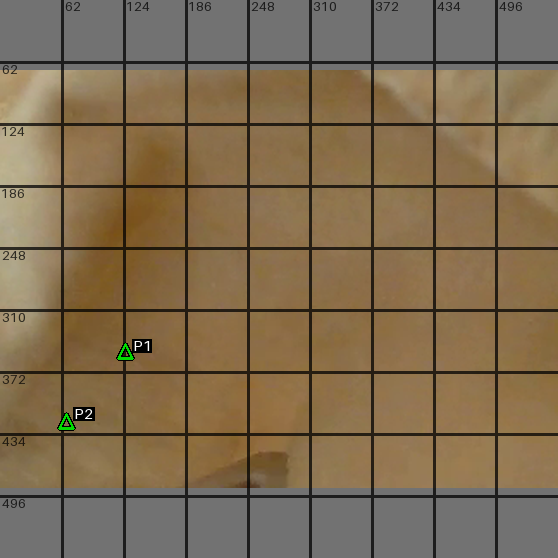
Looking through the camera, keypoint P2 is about 9 cm away.
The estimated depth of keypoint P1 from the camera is 9 cm.
